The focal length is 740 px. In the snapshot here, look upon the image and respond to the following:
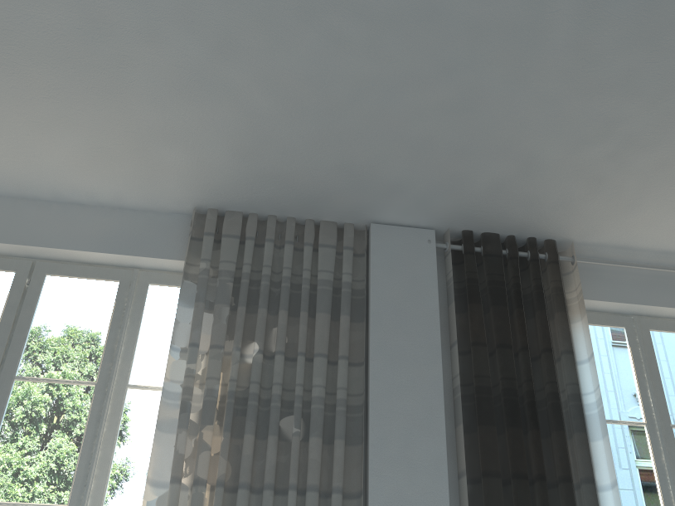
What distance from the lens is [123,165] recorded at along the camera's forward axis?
3885mm

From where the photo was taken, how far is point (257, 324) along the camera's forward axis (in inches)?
148

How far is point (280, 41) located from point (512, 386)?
2.01 meters

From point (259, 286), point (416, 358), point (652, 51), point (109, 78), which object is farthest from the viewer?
point (259, 286)

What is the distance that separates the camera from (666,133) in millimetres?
3548

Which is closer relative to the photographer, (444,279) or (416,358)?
(416,358)

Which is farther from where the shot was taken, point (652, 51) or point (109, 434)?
point (109, 434)

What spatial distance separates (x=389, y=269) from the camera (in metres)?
4.02

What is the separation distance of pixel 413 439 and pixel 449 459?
241mm

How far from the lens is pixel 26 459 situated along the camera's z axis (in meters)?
3.42

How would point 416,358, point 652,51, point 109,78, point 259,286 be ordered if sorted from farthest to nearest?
point 259,286 → point 416,358 → point 109,78 → point 652,51

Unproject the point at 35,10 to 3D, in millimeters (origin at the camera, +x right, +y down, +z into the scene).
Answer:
(-1245, -999, 3126)

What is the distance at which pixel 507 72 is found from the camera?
10.8ft

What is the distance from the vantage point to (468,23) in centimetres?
308

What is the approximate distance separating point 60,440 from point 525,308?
2507 millimetres

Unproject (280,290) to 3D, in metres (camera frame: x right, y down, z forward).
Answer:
(-0.30, 0.20, 3.91)

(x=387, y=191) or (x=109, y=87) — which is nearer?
(x=109, y=87)

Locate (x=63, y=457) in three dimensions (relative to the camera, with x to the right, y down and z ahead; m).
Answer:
(-1.27, 0.95, 3.45)

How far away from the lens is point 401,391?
3.60 m

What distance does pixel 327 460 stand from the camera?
345 centimetres

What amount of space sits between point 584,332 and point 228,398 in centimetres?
197

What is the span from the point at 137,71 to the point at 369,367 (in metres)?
1.77

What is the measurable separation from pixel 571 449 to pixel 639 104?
1713 mm
